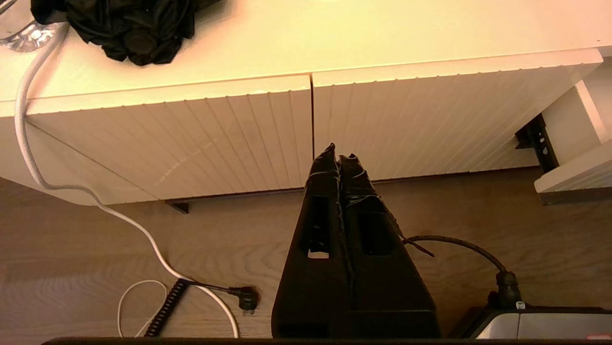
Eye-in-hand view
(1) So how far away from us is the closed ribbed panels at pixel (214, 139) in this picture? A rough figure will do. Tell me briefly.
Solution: Somewhere near 467 mm.
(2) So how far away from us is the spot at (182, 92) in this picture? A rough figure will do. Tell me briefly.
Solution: Somewhere near 371 mm.
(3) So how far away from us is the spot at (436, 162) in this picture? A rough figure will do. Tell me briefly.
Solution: Somewhere near 636 mm.
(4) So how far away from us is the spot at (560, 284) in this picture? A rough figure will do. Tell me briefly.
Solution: Somewhere near 1027 mm.
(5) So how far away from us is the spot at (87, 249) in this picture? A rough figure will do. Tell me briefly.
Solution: Somewhere near 1203 mm.
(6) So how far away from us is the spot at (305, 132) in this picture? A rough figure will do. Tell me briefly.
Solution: Somewhere near 466 mm.
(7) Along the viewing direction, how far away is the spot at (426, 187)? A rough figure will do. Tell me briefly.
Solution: The spot at (426, 187) sits about 1175 mm away.
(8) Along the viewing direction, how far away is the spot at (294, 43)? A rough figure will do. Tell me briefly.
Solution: Approximately 383 mm.
